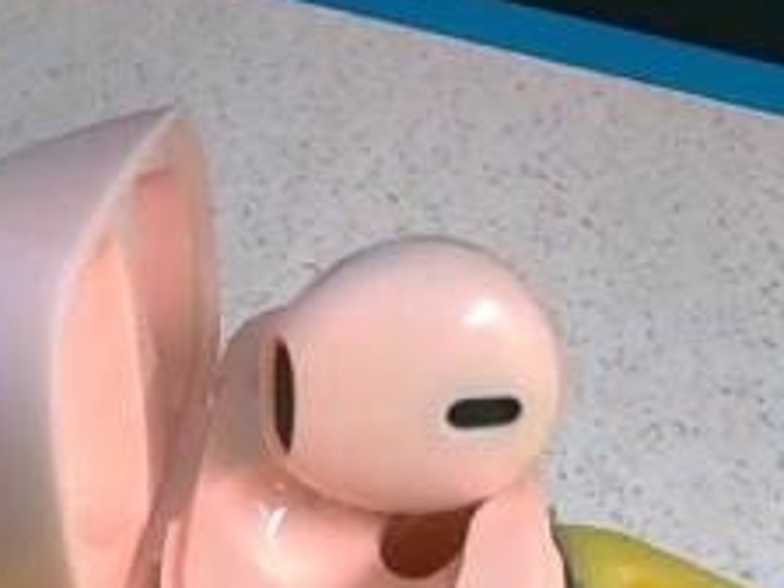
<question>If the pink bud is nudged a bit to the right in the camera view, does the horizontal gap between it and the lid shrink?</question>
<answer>no</answer>
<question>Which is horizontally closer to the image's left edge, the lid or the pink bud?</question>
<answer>the lid</answer>
